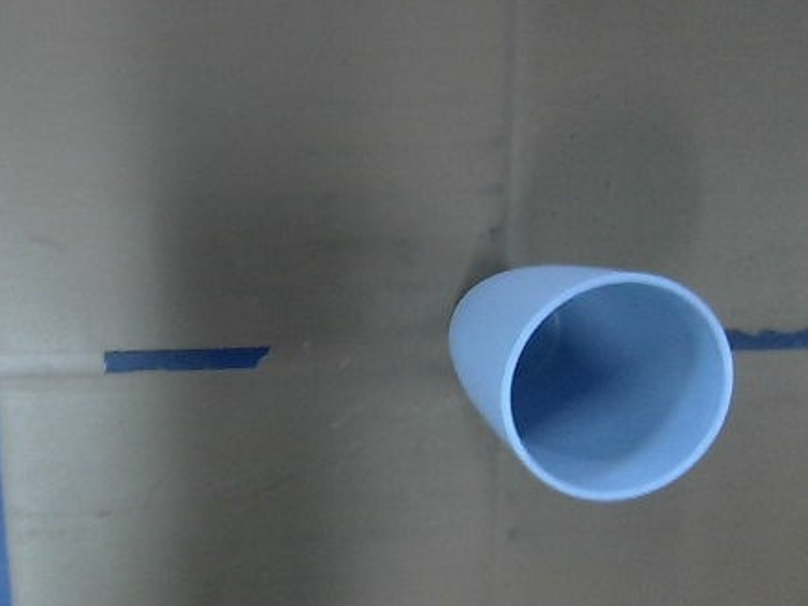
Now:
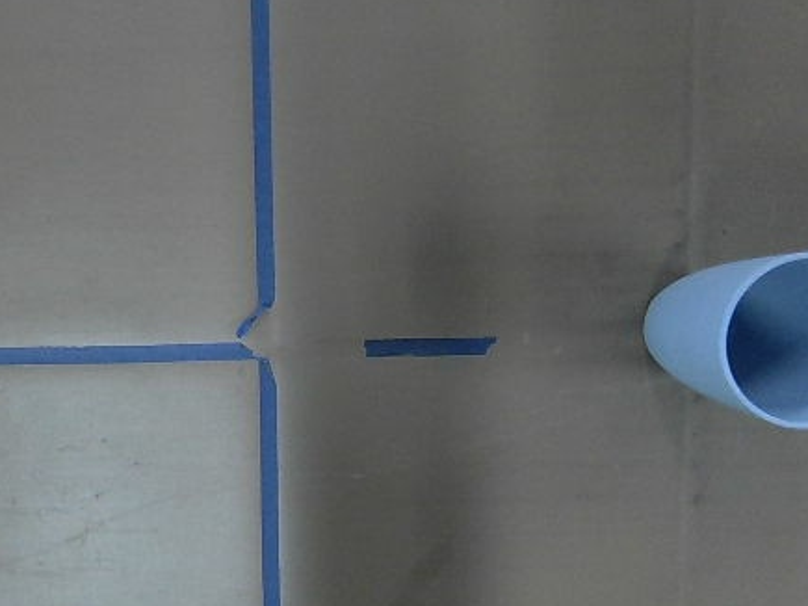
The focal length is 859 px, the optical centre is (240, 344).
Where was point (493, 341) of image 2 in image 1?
[264, 351]
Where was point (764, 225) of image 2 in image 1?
[602, 204]
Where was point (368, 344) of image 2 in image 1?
[109, 357]
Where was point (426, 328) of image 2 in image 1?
[180, 336]
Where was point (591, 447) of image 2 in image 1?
[386, 476]
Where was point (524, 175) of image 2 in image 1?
[300, 140]
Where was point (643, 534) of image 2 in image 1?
[448, 574]
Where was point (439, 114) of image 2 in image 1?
[186, 57]
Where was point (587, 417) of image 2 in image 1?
[381, 441]
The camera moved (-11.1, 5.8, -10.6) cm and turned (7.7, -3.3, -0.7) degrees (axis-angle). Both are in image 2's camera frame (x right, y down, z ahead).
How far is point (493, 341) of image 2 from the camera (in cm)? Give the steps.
Match in image 1: (264, 351)
Lens distortion: small
Without the rotation = (264, 351) rotated by (-7.7, 3.3, 0.7) degrees = (313, 468)
Shift in x = 313 - 493 = -180 px
Pixels from centre = 313 - 240 = 73 px
Depth = (focal length * move right - pixels from centre * move ahead) / shift = (859 * (-11.1) - 73 * (-10.6)) / (-180) = (-9534.9 - (-773.8)) / (-180) = -8761.1 / (-180) = 48.7 cm
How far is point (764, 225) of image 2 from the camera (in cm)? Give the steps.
Match in image 1: (602, 204)
Lens distortion: small
Without the rotation = (602, 204) rotated by (-7.7, 3.3, 0.7) degrees = (658, 323)
Shift in x = 658 - 764 = -106 px
Pixels from centre = 658 - 240 = 418 px
Depth = (focal length * move right - pixels from centre * move ahead) / shift = (859 * (-11.1) - 418 * (-10.6)) / (-106) = (-9534.9 - (-4430.8)) / (-106) = -5104.1 / (-106) = 48.2 cm
